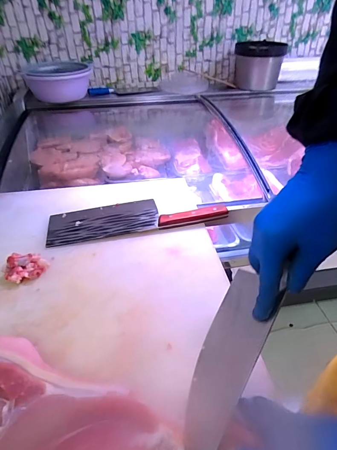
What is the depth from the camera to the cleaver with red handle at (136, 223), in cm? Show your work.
Opposite edges: (46, 235), (224, 205)
Physical size parallel to the image plane ≈ 34.6 cm
Size in pixels = sqrt((224 - 46)^2 + (235 - 205)^2) = 181 px
Focal length ≈ 320 px
Distance from the camera = focal length * physical size / size in pixels = 320 * 34.6 / 181 = 61.2 cm
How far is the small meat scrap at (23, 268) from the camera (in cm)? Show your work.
Opposite edges: (5, 267), (48, 267)
Physical size parallel to the image plane ≈ 6.6 cm
Size in pixels = 48 - 5 = 43 px
Distance from the camera = focal length * physical size / size in pixels = 320 * 6.6 / 43 = 49.1 cm
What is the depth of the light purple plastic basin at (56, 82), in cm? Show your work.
Opposite edges: (20, 72), (92, 69)
Physical size parallel to the image plane ≈ 31.0 cm
Size in pixels = sqrt((92 - 20)^2 + (72 - 69)^2) = 72 px
Distance from the camera = focal length * physical size / size in pixels = 320 * 31.0 / 72 = 137.8 cm
